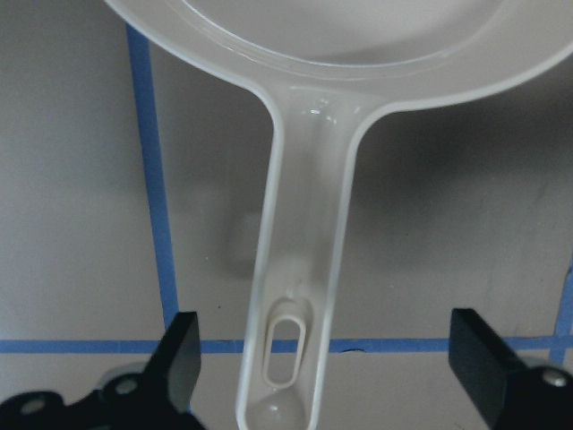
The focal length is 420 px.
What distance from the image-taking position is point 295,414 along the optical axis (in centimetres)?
15.5

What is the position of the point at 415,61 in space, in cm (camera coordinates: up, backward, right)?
(7.2, -19.7, 5.7)

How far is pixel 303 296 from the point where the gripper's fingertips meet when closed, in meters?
0.01

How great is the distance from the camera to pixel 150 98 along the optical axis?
207mm

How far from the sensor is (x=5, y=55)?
0.656 ft

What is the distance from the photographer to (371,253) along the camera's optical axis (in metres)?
0.23

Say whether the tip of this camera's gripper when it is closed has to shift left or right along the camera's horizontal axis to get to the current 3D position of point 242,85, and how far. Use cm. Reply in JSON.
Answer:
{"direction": "left", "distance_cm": 3.0}

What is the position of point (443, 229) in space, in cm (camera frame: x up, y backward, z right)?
(-0.9, -23.1, 8.2)

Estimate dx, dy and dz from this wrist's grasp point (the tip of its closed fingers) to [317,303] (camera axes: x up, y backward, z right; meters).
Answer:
(0.004, -0.005, -0.002)

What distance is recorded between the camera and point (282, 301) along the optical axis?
6.28 inches

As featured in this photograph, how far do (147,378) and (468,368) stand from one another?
94 millimetres

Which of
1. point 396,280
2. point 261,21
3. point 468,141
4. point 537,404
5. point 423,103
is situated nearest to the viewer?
point 537,404

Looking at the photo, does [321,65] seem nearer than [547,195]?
Yes

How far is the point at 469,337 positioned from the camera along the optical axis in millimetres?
127

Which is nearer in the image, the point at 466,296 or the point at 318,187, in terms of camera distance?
the point at 318,187

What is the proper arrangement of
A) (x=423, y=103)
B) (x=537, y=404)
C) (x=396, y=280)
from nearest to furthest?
(x=537, y=404)
(x=423, y=103)
(x=396, y=280)

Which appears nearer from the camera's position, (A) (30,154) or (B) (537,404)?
(B) (537,404)

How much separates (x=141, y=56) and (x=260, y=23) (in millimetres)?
60

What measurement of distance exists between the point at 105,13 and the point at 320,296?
0.532 ft

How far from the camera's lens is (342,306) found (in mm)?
247

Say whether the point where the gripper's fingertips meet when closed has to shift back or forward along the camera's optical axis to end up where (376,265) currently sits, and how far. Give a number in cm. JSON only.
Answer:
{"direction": "forward", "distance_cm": 7.9}

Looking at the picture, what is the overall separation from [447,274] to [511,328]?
5.7cm

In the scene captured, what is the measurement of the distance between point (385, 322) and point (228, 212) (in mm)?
114

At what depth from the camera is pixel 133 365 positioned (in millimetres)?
254

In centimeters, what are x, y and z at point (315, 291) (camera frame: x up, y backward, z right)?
(-3.1, -16.6, 0.9)

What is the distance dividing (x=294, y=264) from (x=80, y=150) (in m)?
0.13

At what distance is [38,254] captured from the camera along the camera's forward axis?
236 millimetres
